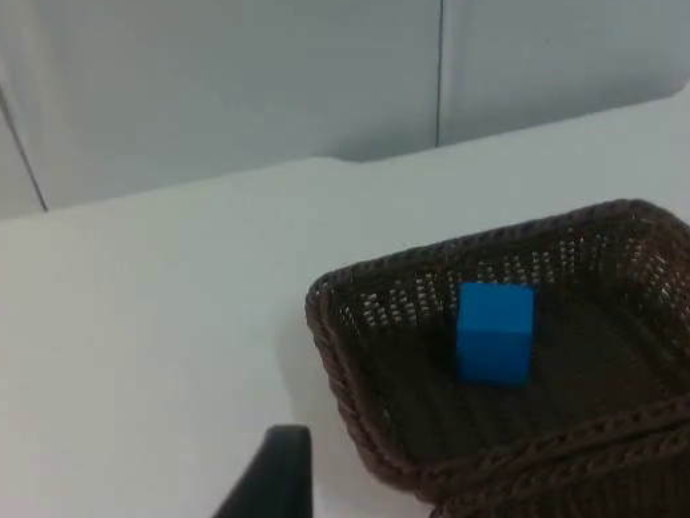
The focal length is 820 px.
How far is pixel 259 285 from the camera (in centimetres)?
68.9

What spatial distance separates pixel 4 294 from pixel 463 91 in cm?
47.3

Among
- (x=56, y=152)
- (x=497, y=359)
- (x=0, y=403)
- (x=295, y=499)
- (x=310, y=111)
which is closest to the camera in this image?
(x=295, y=499)

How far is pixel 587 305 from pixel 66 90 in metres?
0.47

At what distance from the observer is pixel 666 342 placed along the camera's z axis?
1.974 feet

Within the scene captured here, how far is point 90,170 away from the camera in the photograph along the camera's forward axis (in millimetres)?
762

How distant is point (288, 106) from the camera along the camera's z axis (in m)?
0.78

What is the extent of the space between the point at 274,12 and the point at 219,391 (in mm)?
331

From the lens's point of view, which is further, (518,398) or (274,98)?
(274,98)

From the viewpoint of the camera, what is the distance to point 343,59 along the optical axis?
0.76 m

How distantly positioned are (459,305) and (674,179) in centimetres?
31.8

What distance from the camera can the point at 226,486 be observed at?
547 mm

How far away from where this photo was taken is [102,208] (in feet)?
2.55

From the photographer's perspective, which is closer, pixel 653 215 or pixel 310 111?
pixel 653 215

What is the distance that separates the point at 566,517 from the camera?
19.02 inches

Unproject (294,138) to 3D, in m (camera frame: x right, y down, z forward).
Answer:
(-0.050, -0.119, 0.806)

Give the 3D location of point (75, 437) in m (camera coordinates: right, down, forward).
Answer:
(-0.191, 0.127, 0.583)

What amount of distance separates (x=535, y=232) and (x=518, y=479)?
213mm

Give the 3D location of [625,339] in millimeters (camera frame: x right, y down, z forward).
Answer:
(205, 59, 605)

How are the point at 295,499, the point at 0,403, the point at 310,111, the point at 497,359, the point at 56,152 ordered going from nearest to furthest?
the point at 295,499, the point at 497,359, the point at 0,403, the point at 56,152, the point at 310,111

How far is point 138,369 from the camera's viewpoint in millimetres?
627

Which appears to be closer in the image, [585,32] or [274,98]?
[274,98]

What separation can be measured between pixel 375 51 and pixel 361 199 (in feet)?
0.46
